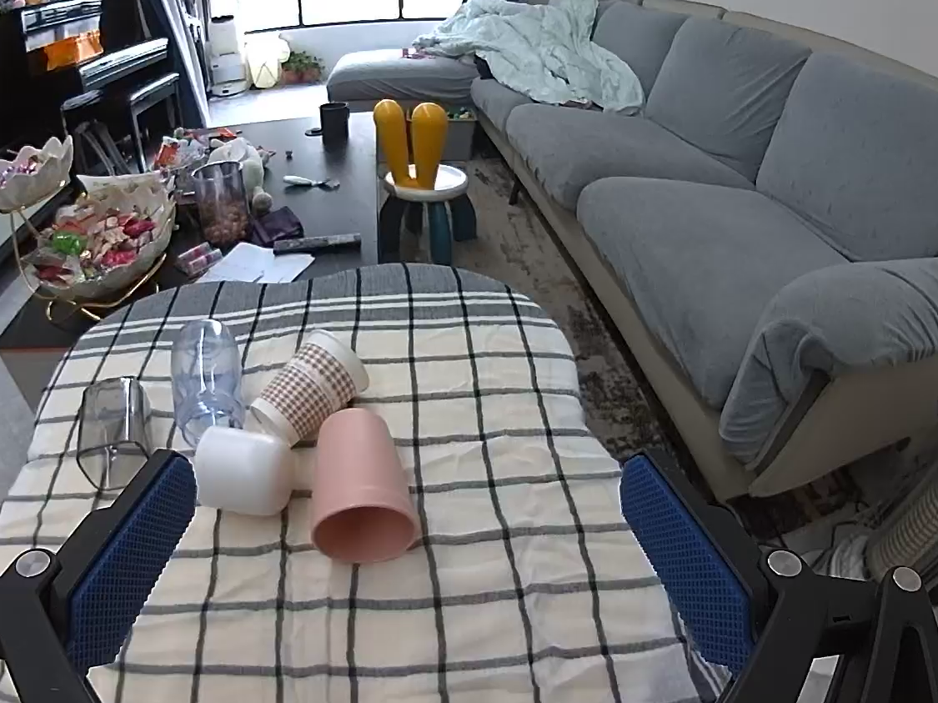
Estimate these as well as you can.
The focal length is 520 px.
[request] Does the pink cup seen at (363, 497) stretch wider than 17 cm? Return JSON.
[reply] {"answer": false}
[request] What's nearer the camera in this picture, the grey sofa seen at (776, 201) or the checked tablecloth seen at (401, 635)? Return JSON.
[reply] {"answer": "checked tablecloth"}
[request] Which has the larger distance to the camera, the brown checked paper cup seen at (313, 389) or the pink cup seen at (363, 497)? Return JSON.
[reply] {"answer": "brown checked paper cup"}
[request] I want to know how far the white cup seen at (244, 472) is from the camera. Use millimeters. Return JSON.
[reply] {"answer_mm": 342}
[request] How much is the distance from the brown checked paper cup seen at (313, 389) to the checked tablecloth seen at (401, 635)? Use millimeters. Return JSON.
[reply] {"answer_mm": 209}
